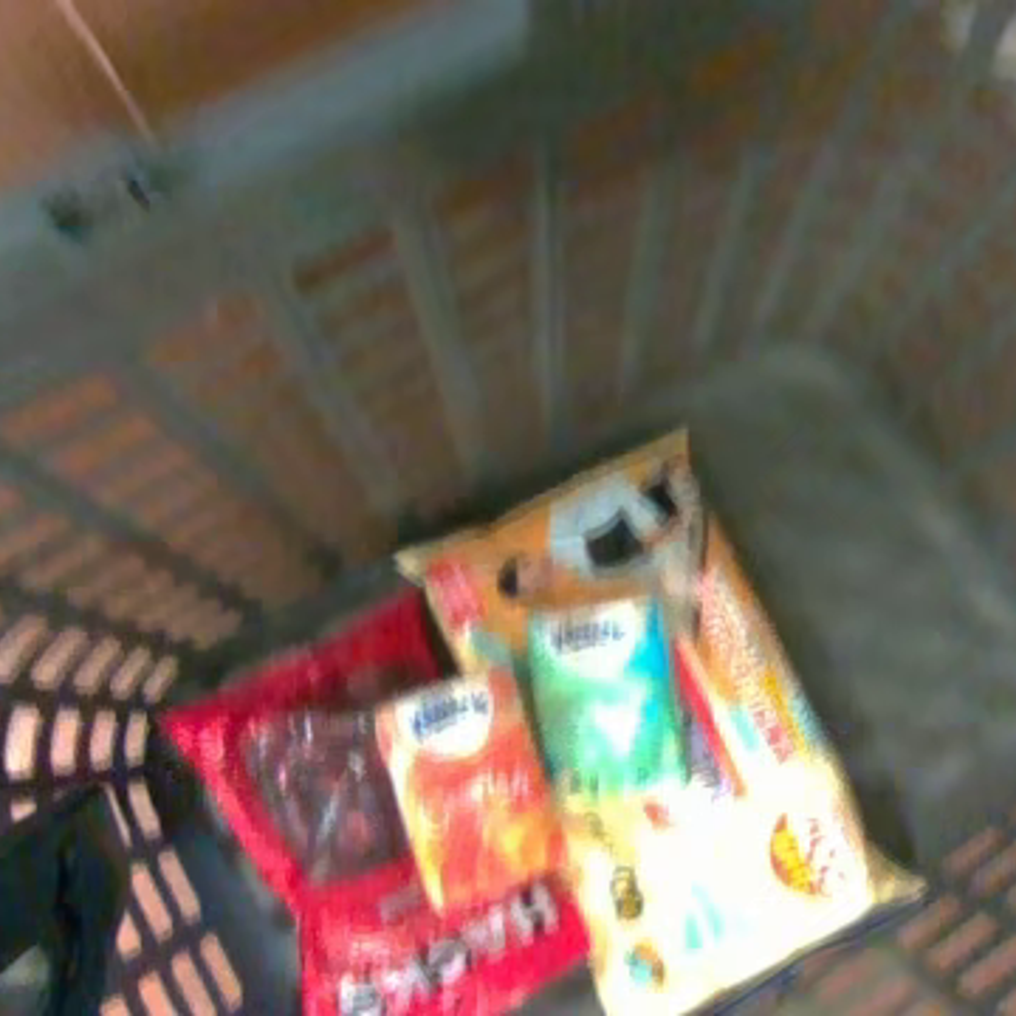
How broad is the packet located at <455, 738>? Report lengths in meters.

0.054

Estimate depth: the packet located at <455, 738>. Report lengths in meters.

0.347

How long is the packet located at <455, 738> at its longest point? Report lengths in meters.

0.083

